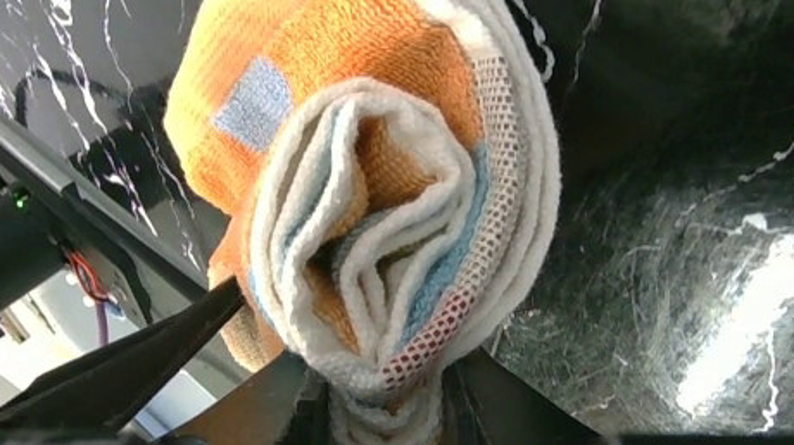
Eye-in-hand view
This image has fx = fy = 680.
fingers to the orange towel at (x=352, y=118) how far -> 55 mm
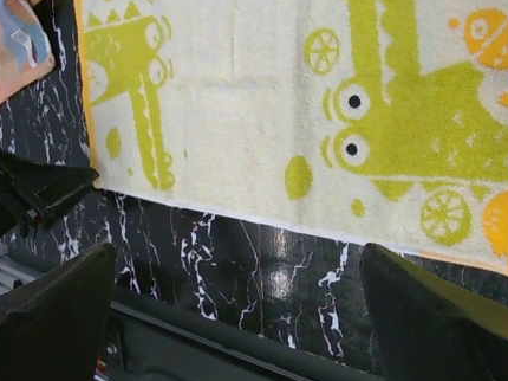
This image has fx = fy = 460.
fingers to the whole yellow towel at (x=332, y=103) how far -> 231 mm
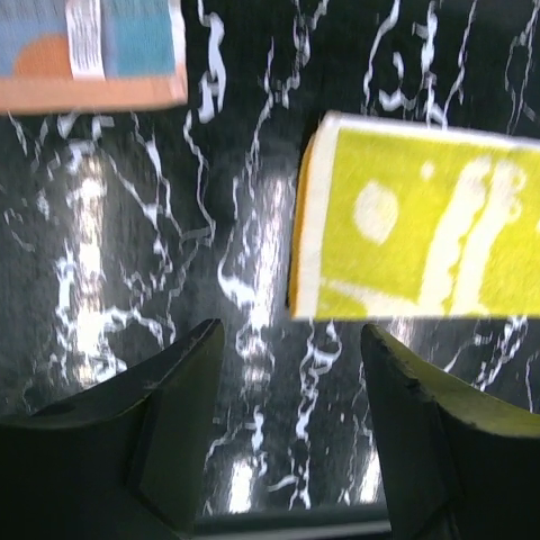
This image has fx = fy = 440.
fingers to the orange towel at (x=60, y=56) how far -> 183 mm
